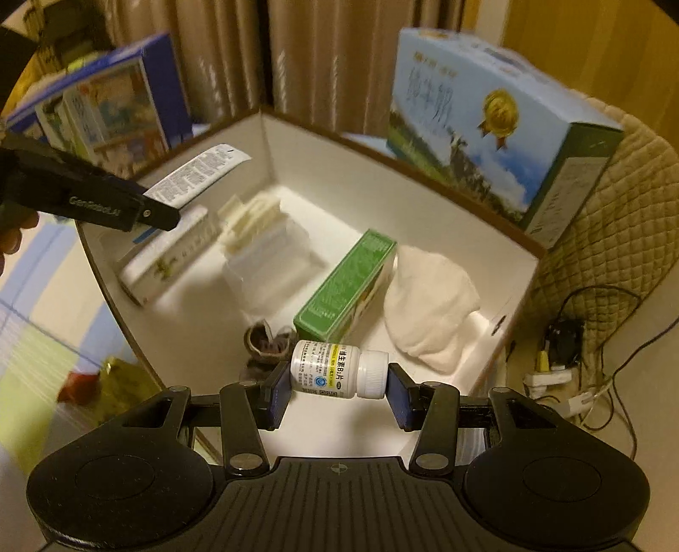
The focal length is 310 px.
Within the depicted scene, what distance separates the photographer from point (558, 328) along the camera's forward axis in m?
0.579

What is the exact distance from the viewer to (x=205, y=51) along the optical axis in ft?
3.593

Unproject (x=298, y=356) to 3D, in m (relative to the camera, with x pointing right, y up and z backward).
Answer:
(-0.018, -0.027, -0.137)

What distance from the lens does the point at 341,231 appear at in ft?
1.188

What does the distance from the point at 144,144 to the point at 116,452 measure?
0.403 m

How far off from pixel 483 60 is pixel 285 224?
0.268m

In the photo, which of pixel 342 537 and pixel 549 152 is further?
pixel 549 152

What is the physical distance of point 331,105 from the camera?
1.264m

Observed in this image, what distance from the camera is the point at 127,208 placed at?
143 millimetres

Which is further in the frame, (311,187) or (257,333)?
(311,187)

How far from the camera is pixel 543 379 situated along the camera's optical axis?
0.539m

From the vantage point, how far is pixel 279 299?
31.5 centimetres

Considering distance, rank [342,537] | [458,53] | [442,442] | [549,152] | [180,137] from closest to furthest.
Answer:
1. [342,537]
2. [442,442]
3. [549,152]
4. [458,53]
5. [180,137]

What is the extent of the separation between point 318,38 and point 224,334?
4.352ft

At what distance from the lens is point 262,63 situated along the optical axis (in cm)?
115.2

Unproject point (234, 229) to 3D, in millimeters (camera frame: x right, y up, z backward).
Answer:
(-115, 71, -332)

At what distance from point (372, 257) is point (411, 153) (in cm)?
22.6

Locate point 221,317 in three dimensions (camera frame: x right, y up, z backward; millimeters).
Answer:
(-117, -24, -301)

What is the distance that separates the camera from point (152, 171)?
0.268 m

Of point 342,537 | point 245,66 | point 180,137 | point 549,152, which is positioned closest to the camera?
point 342,537

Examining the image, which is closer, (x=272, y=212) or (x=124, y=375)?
(x=124, y=375)

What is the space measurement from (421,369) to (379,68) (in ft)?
4.261

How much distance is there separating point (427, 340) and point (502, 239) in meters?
0.102
